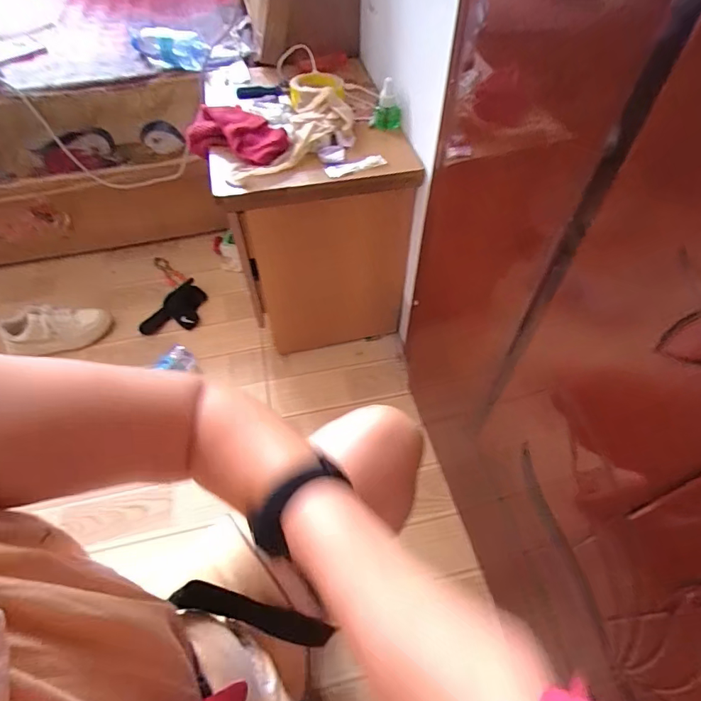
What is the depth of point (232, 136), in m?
0.71
